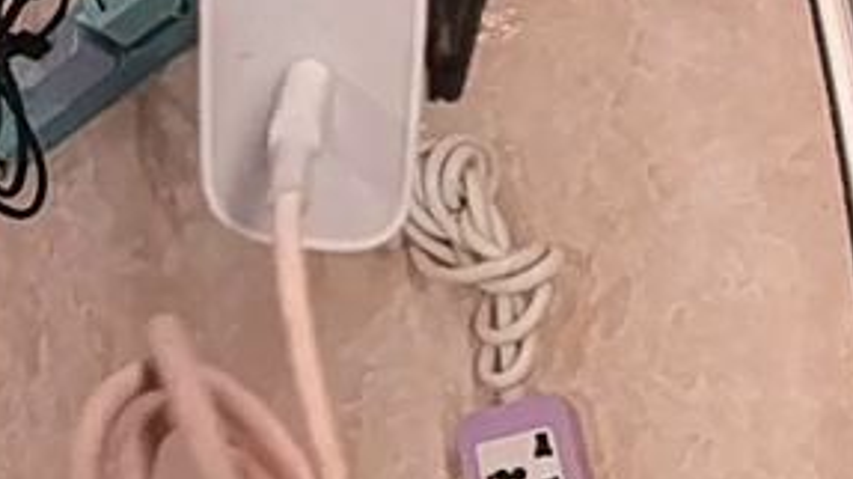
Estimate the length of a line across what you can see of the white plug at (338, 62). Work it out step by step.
Real size ~ 2.8 cm
Edges: (200, 56), (423, 67)
Size in the image = sqrt((423 - 200)**2 + (67 - 56)**2) = 223 px
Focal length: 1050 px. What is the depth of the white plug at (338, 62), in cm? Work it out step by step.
Depth = focal length * real size / size in the image = 1050 * 2.8 / 223 = 13.2 cm
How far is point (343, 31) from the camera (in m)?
0.128
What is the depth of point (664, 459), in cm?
43.2
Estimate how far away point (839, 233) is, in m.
0.434
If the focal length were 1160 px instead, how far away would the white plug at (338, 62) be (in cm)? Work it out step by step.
Depth = focal length * real size / size in the image = 1160 * 2.8 / 223 = 14.6 cm
